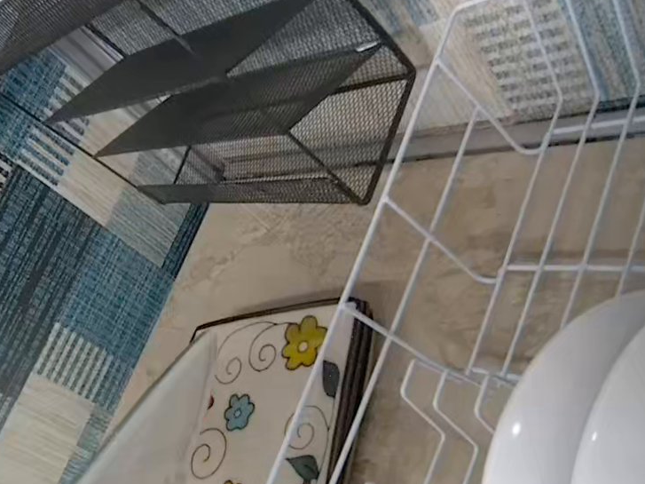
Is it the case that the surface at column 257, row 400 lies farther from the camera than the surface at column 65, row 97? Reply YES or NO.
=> NO.
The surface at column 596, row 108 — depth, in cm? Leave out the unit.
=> 56.6
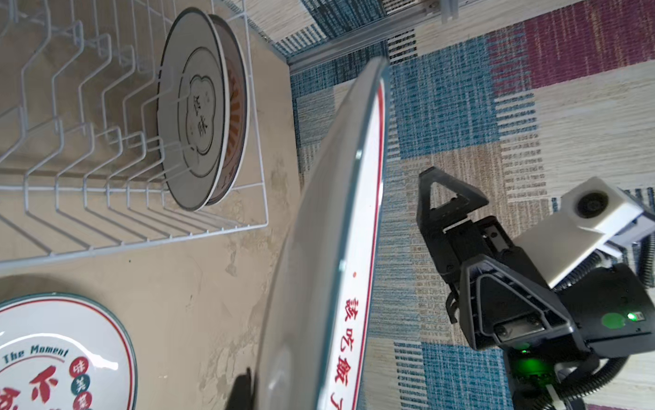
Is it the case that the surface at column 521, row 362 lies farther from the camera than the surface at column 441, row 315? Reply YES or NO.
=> NO.
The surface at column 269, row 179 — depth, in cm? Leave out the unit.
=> 68.1
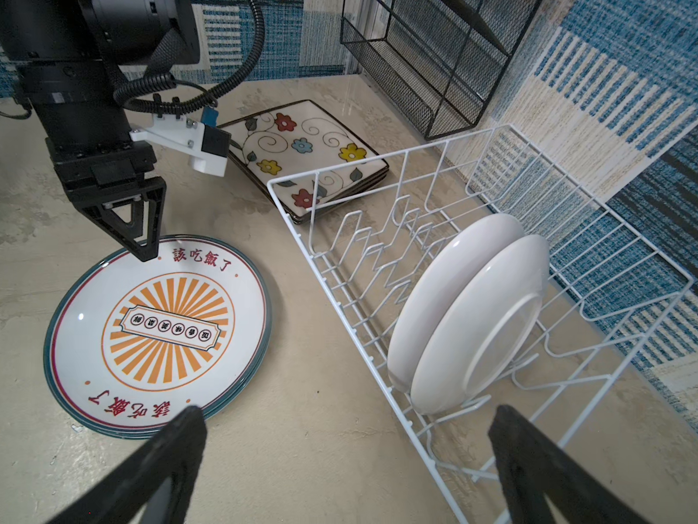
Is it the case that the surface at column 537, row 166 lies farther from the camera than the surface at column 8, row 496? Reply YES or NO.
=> YES.
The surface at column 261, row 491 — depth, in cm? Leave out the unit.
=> 27.4
